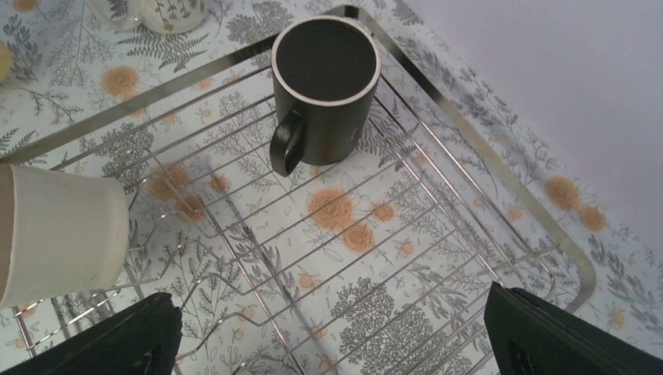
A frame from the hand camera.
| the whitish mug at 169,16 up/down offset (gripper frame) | 0.089 m up. |
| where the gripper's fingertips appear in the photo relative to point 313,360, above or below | Above. |
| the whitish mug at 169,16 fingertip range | 0.425 m. |
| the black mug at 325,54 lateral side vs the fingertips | Left. |
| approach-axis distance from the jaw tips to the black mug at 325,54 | 0.199 m. |
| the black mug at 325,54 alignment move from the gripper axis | 0.013 m left, 0.056 m up. |
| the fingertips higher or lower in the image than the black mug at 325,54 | Lower. |
